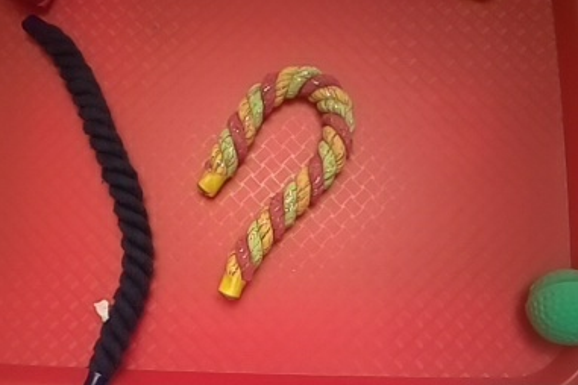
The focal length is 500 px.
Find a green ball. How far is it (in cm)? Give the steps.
Position in the image: (568, 306)
Edge pixels: (568, 270), (568, 344)
Apparent size = 344 − 270 = 74 px
True size ≈ 4.1 cm
Depth = focal length × true size ÷ apparent size = 500 × 4.1 ÷ 74 = 27.7 cm
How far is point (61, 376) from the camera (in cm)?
28.1
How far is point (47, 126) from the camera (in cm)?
30.0
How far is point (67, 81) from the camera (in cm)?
29.6
